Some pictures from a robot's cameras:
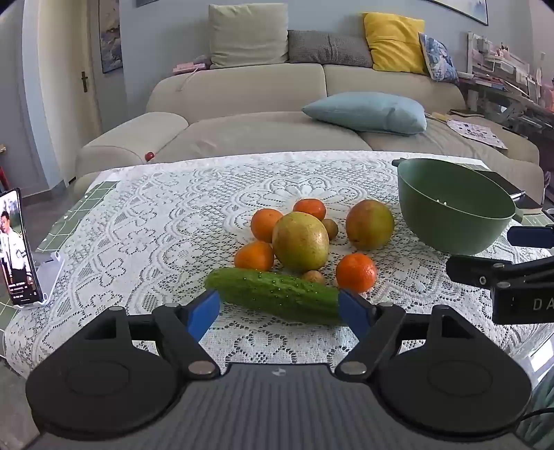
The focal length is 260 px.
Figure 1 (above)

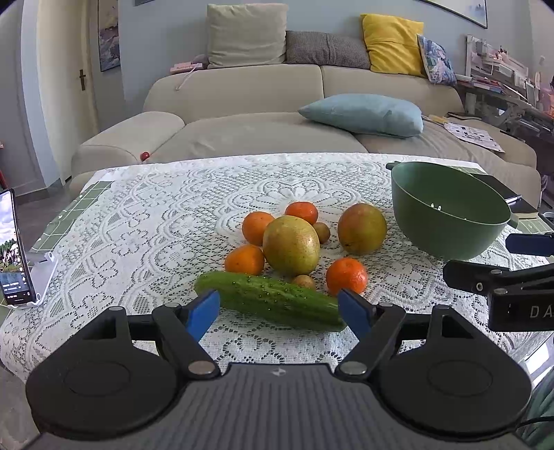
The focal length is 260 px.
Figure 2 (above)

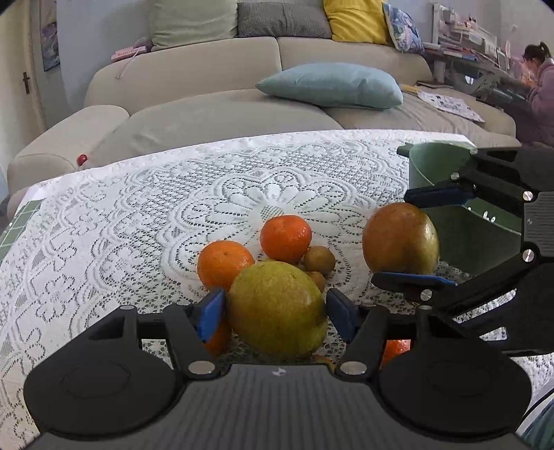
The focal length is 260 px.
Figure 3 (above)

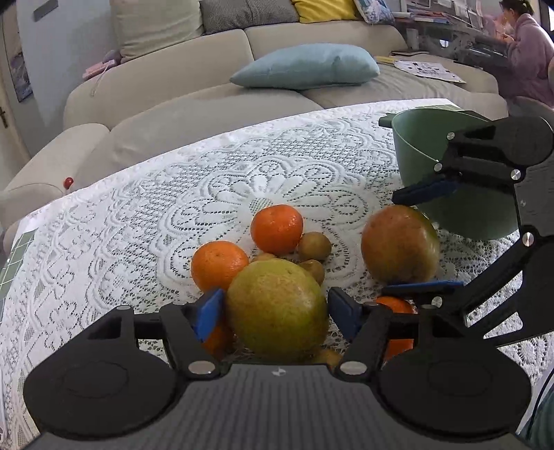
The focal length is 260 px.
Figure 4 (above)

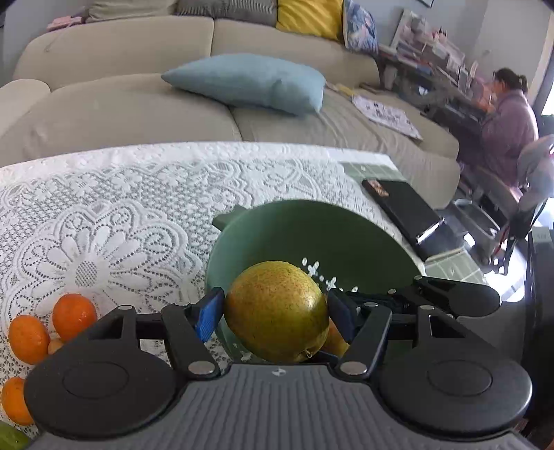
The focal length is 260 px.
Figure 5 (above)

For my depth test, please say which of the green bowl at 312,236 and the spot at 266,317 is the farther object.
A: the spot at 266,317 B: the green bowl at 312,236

B

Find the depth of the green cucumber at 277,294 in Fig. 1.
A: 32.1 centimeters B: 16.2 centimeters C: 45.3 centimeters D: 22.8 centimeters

D

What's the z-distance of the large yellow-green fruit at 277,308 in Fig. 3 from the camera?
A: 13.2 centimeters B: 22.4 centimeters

A

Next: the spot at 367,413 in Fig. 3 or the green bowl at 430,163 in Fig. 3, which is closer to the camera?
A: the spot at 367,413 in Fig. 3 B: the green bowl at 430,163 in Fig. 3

A

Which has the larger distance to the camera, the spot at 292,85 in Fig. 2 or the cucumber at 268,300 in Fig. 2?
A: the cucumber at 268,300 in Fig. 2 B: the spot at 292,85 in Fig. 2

B

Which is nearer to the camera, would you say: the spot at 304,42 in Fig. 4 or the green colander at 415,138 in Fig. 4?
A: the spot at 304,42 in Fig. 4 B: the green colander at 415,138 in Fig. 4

B

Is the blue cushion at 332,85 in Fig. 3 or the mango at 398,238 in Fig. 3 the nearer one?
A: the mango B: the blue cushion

A

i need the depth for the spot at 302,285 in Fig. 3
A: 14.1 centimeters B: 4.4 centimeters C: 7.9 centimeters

A

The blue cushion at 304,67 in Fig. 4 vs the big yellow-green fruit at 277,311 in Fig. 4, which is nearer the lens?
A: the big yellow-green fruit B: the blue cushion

A

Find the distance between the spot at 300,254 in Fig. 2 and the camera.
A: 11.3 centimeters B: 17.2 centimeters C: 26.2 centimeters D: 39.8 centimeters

C

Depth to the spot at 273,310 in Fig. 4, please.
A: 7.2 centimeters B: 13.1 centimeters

B

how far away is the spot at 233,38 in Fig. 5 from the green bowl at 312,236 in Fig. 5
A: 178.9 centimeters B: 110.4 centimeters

B

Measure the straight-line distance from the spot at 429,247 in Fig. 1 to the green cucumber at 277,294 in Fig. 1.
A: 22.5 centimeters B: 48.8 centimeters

A

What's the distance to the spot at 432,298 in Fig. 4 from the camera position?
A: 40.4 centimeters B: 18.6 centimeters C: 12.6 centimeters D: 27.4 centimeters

C

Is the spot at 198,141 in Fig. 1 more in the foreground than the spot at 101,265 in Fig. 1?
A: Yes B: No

B

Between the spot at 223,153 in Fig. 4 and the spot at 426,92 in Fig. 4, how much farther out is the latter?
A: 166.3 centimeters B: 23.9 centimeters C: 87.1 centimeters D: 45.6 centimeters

B

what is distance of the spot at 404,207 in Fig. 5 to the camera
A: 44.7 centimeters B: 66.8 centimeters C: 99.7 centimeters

A

